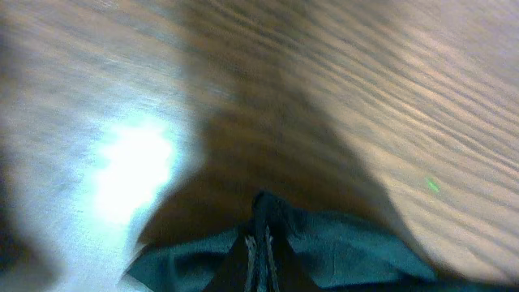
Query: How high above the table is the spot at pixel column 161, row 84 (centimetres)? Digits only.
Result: 0.0
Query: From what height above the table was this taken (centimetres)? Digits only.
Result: 13.2
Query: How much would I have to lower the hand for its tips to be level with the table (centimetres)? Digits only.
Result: 5.5
